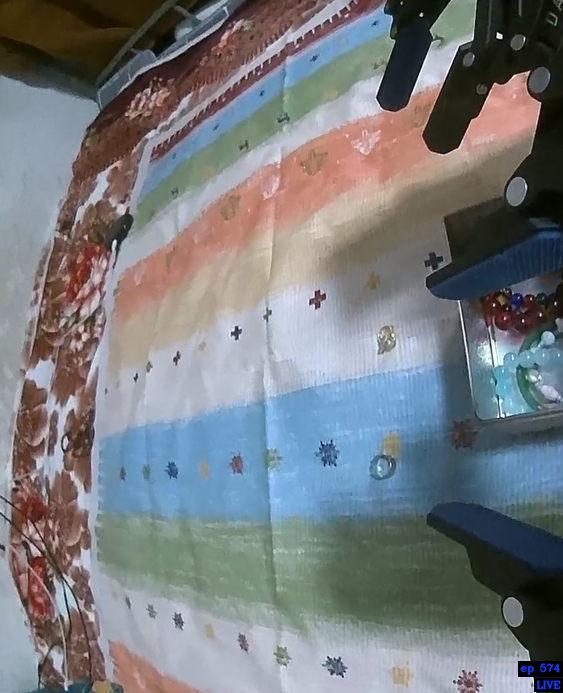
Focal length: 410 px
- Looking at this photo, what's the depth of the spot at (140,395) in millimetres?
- 562 millimeters
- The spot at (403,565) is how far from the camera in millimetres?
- 255 millimeters
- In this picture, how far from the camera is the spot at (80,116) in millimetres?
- 1072 millimeters
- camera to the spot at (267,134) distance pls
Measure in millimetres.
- 547 millimeters
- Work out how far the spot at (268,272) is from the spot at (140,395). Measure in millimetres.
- 268 millimeters
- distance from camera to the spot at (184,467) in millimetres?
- 454 millimeters
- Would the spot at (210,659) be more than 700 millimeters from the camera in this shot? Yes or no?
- no
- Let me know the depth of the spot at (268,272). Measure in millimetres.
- 438 millimeters
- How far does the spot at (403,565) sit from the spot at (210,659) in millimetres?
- 269 millimeters
